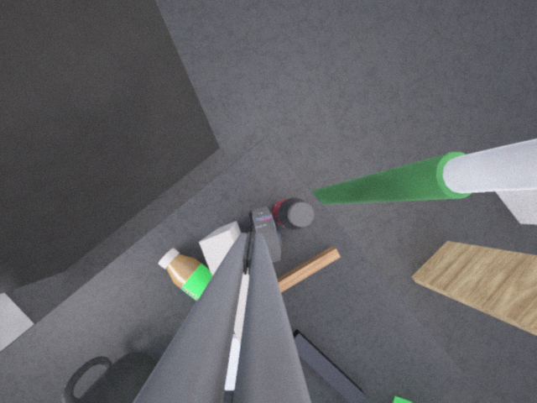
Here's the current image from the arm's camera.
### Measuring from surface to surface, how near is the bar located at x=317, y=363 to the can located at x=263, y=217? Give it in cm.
14

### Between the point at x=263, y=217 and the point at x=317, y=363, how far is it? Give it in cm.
28

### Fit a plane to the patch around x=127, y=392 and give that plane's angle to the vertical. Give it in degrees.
2

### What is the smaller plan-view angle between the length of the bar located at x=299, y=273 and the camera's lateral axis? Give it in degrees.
28

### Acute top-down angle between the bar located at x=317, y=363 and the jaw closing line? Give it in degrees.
44

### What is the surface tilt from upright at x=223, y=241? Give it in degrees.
90

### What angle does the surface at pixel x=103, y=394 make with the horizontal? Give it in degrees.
89

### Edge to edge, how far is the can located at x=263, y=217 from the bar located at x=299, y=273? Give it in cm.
4

